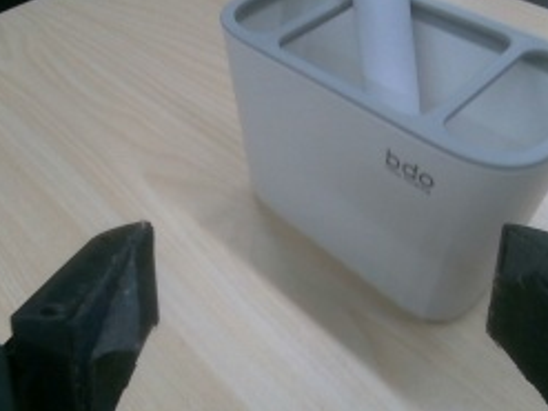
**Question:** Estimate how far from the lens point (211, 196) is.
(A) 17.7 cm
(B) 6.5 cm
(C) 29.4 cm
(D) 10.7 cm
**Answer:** C

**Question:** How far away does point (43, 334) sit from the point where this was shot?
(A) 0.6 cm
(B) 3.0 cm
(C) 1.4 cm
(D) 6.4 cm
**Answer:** D

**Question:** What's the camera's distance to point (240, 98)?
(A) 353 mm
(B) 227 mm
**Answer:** B

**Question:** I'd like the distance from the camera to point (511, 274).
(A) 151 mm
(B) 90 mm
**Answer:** B

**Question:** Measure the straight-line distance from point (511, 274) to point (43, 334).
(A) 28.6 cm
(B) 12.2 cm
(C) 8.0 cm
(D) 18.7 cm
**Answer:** C

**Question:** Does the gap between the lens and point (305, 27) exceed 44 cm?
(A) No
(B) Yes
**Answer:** A

